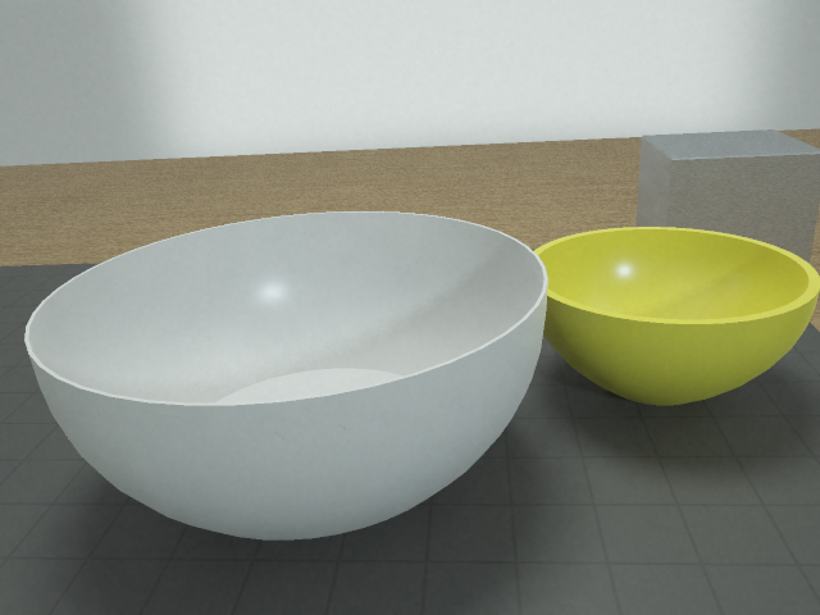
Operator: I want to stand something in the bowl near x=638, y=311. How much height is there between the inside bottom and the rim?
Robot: About 5 cm.
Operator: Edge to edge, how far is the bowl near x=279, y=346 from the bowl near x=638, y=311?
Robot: About 1 cm.
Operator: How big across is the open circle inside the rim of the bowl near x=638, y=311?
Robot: About 11 cm.
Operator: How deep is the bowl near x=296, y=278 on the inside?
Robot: About 7 cm.
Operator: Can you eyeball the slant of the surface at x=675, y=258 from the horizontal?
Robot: About 75°.
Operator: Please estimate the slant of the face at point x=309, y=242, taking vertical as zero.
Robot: About 5°.
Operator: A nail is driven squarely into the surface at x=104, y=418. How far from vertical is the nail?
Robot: About 89°.
